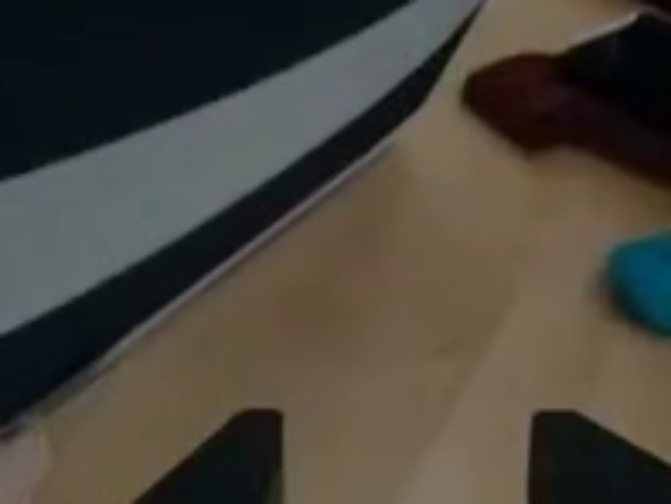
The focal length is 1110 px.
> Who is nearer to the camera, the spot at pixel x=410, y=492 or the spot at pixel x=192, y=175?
The spot at pixel x=192, y=175.
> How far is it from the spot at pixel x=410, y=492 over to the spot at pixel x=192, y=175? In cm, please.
14.6cm.
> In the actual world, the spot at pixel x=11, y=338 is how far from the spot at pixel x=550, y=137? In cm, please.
33.3cm.
